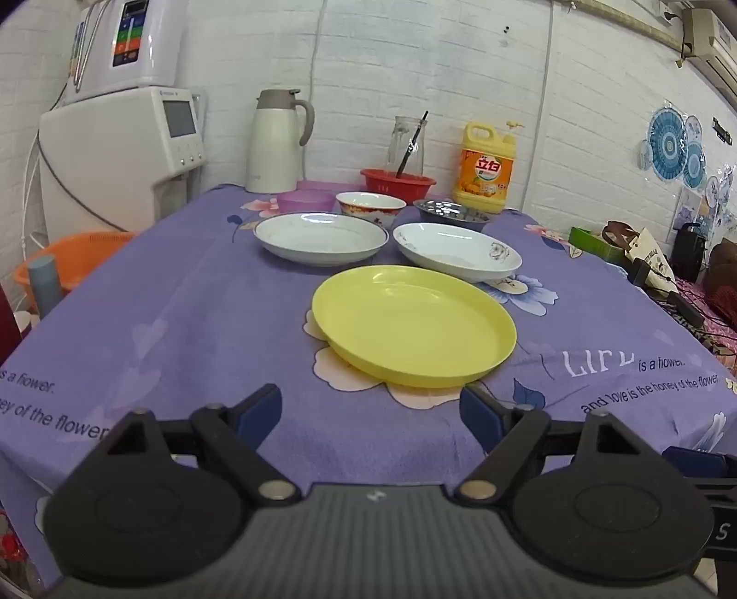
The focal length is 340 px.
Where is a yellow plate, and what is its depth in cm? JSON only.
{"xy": [414, 322], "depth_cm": 31.7}
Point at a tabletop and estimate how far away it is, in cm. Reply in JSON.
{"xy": [193, 331], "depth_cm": 26.0}
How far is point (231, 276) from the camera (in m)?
0.36
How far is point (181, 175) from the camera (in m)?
0.69
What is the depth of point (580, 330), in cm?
34.9
